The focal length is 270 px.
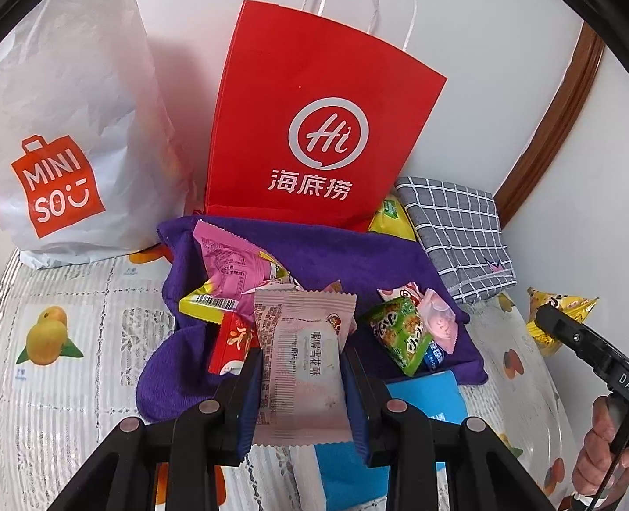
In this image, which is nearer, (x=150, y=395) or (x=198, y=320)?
(x=150, y=395)

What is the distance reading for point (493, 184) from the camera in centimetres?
55.9

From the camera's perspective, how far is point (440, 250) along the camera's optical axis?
38.3 centimetres

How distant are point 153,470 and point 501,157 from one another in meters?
0.73

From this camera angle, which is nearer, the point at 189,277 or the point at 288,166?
the point at 189,277

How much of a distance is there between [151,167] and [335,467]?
0.916 feet

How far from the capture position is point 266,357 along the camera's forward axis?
115mm

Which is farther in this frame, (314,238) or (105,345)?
(314,238)

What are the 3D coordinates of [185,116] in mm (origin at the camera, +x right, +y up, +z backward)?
(-158, 181, -281)

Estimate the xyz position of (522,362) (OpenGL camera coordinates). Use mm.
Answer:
(377, -174, -348)

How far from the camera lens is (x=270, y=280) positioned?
8.79 inches

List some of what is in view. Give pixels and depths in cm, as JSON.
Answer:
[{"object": "red paper bag", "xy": [319, 127], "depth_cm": 24.6}, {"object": "purple towel", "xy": [350, 263], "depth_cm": 35.6}, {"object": "pale pink snack packet", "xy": [306, 368], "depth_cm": 11.3}]

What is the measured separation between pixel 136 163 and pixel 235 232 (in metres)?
0.14

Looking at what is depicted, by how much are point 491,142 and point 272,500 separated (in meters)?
0.68

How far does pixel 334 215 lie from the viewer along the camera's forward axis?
1.115ft

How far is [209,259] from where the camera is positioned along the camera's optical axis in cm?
23.0

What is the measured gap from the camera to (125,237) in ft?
0.74

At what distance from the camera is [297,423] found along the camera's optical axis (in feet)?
0.33
